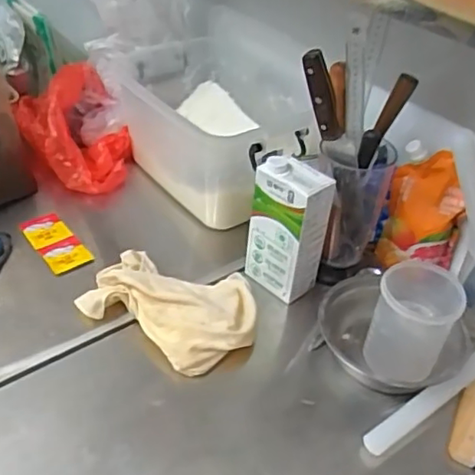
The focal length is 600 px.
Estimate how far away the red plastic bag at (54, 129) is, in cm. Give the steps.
Endpoints: (48, 85), (122, 183)
Real size ≈ 22.7 cm
Size in the image = √((122 − 48)² + (183 − 85)²) = 123 px
Distance from the camera = focal length × real size ÷ size in the image = 600 × 22.7 ÷ 123 = 110.7 cm
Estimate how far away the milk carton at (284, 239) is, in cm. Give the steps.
Endpoints: (302, 161), (272, 294)
Real size ≈ 19.4 cm
Size in the image = √((302 − 272)² + (294 − 161)²) = 136 px
Distance from the camera = focal length × real size ÷ size in the image = 600 × 19.4 ÷ 136 = 85.6 cm
